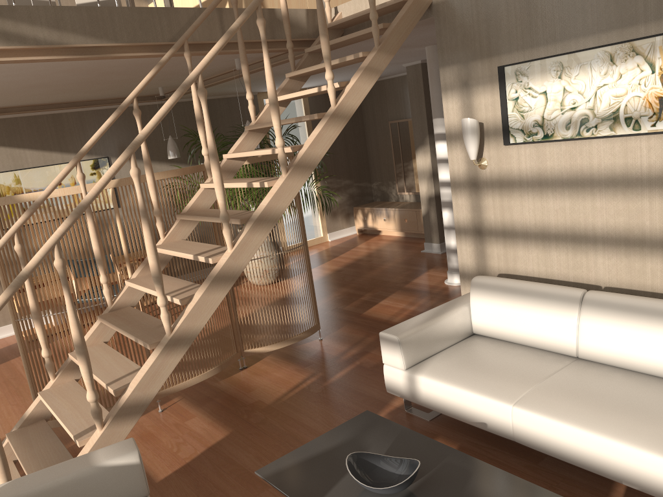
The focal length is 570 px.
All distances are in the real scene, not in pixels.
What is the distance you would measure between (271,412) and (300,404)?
0.20m

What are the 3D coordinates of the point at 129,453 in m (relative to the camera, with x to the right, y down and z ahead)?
(-0.84, 0.85, 2.39)

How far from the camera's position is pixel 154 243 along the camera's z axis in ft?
9.19

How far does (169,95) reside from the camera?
23.5 ft

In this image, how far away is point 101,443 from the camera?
2.70 m

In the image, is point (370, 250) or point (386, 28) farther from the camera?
point (370, 250)

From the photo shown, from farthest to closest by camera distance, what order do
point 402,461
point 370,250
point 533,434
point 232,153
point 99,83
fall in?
point 370,250 → point 99,83 → point 232,153 → point 533,434 → point 402,461

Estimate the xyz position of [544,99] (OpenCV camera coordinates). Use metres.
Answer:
(1.26, -0.88, 3.38)

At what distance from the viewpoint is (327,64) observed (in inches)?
133

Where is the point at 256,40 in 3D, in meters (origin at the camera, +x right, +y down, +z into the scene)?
(-0.56, -1.54, 4.25)

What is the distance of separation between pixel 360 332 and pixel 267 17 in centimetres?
266

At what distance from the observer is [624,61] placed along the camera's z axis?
2.99 meters

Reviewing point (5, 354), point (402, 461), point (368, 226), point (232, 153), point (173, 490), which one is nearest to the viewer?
point (402, 461)

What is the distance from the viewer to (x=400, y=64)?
277 inches

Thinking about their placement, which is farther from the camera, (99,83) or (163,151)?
(163,151)

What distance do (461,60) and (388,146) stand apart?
542 cm

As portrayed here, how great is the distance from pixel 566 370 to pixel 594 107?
144 centimetres

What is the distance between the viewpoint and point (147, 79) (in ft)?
12.0

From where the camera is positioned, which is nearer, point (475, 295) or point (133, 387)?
point (133, 387)

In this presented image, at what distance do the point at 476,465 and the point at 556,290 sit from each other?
1.19 metres

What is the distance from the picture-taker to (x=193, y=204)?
3.89 metres

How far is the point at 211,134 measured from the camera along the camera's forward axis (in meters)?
2.94

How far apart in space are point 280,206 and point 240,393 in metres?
1.62
